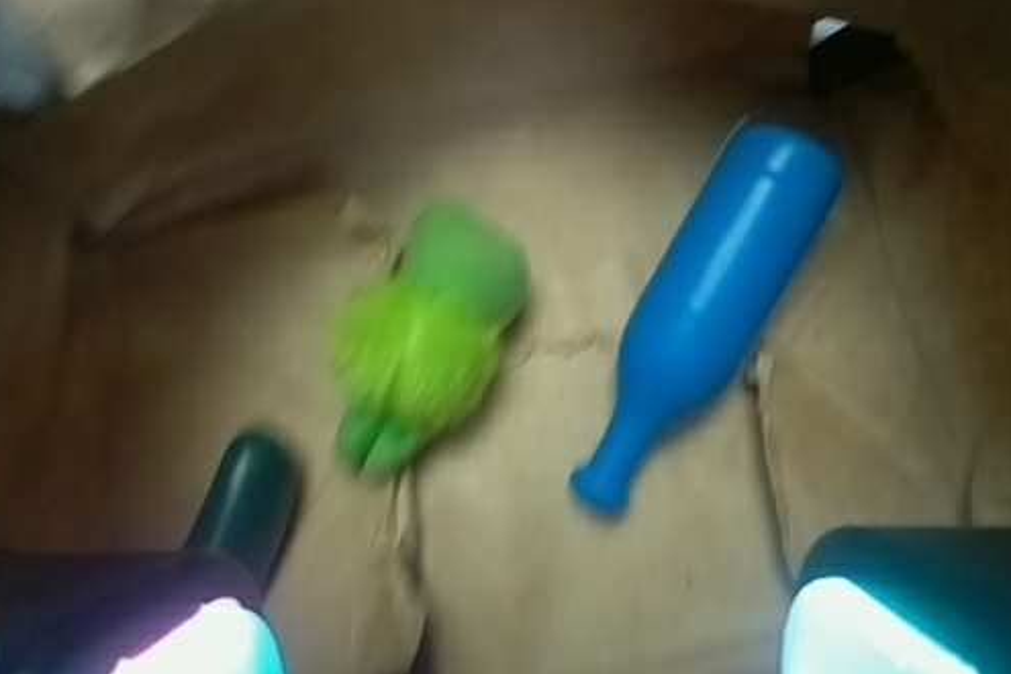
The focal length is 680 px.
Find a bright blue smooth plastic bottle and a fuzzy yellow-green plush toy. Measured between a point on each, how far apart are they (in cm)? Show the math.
Bright blue smooth plastic bottle: at (711, 311), depth ≈ 17.5 cm
Fuzzy yellow-green plush toy: at (419, 344), depth ≈ 17.2 cm
Gap in the image plane ≈ 7.6 cm
Depth gap = 17.5 − 17.2 = 0.3 cm
Total distance = √(gap in the image plane² + depth gap²) = √(7.6² + 0.3²) = 7.6 cm
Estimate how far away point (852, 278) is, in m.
0.20
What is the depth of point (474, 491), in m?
0.20
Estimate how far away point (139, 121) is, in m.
0.17
